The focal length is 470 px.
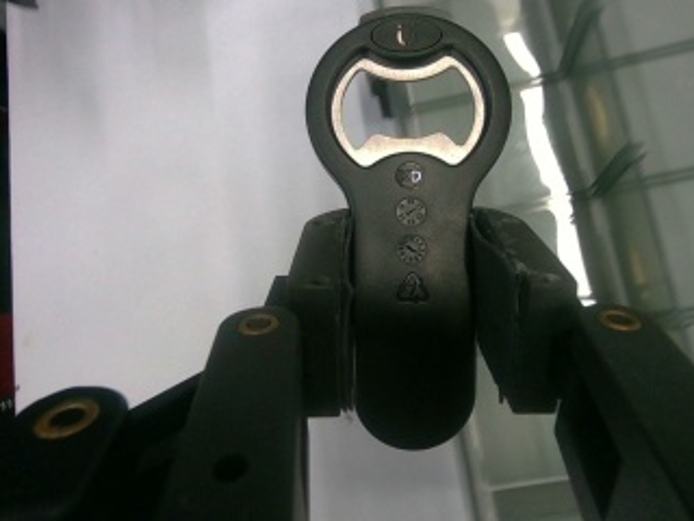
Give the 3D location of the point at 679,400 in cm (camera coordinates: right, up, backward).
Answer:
(4.0, -1.7, -5.4)

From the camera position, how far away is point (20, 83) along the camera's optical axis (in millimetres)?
245

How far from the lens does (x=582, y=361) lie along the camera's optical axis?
2.60 inches

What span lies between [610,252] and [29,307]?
24.5 cm

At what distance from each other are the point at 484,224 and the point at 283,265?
116mm

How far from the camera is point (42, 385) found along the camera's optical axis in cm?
21.1

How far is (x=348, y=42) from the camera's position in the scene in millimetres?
93

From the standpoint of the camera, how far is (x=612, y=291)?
16.3cm

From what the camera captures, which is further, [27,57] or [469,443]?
[27,57]

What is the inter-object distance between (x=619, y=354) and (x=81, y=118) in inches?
9.82

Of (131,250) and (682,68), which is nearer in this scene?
(682,68)

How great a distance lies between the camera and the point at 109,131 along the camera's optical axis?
22.6 centimetres

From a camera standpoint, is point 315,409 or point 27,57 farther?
point 27,57

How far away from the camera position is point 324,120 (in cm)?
9.1

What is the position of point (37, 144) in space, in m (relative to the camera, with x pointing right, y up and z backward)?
(-0.148, 0.056, -0.235)

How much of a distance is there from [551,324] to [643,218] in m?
0.121

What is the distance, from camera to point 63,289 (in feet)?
0.711

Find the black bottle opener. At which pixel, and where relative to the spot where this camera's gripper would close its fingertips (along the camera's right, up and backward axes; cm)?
[410,233], offset (-0.4, 1.2, 2.4)
